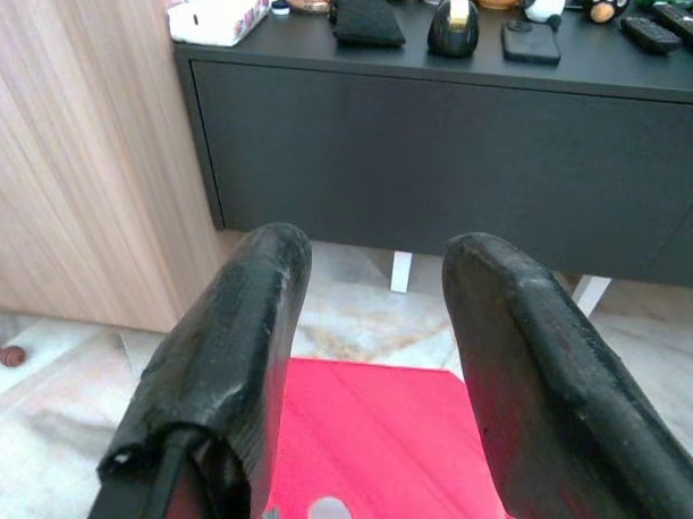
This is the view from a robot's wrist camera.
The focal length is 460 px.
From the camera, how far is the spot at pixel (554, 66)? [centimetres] Roughly 63.3 centimetres from the viewpoint.
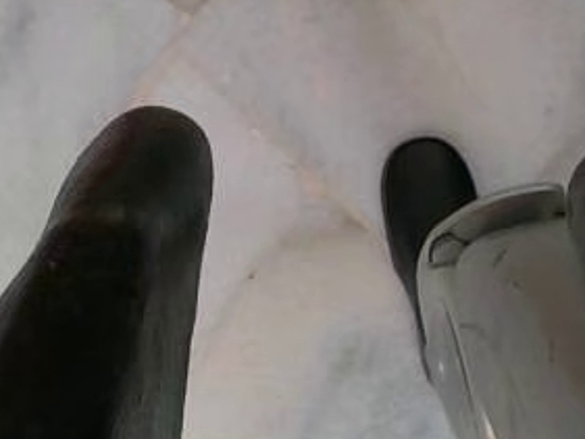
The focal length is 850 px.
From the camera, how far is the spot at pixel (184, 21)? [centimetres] Roughly 63.3 centimetres from the viewpoint.
